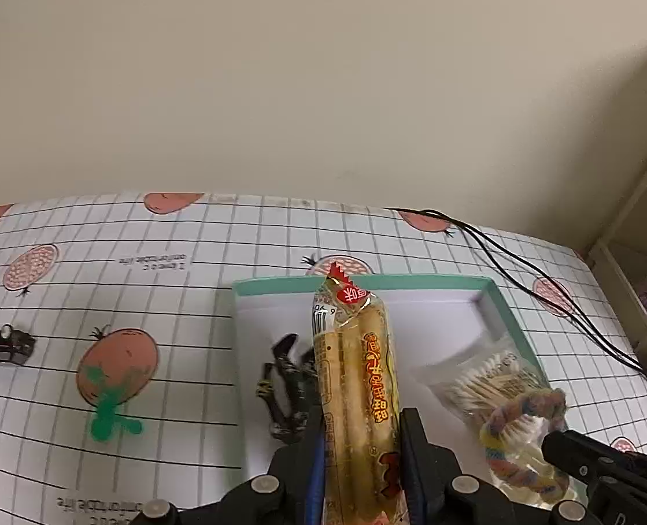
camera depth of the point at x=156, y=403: 20.8 cm.
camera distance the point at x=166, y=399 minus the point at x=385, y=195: -24.6 cm.
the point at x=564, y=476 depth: 12.3 cm.
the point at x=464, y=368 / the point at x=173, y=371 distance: 21.3 cm.
